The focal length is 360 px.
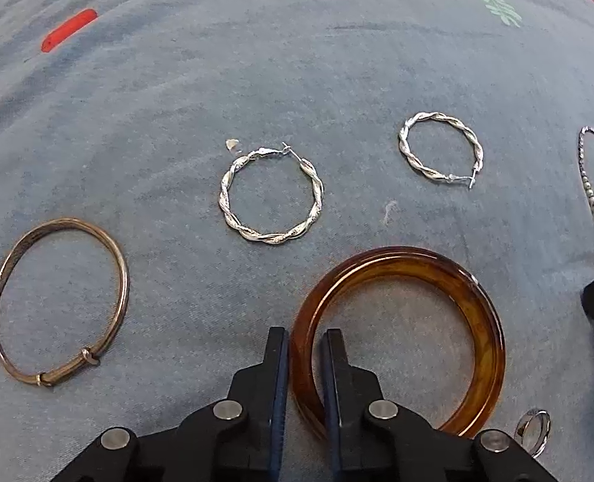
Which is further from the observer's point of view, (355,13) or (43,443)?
(355,13)

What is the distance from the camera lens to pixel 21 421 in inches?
3.69

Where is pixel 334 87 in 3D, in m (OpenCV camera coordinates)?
(0.017, -0.073, 0.161)

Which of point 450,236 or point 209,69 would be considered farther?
point 209,69

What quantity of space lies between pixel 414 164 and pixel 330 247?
53 millimetres

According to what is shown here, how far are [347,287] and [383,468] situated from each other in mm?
65

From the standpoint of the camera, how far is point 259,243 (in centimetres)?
12.7

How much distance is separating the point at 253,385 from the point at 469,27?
0.26 m

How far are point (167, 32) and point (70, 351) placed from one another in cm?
17.5

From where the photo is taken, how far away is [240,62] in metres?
0.17

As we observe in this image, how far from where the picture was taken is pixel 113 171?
137 millimetres

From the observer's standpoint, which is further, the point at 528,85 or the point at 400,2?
the point at 400,2

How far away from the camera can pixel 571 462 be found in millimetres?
96

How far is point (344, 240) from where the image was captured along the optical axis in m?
0.13

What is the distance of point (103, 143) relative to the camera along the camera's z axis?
0.14 meters

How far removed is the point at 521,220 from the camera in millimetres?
137

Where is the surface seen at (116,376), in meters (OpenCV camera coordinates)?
(-0.061, 0.046, 0.106)

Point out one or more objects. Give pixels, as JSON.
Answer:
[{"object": "amber bangle", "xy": [480, 316]}, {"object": "thin metal bangle", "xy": [61, 304]}, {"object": "small ring", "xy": [533, 428]}]
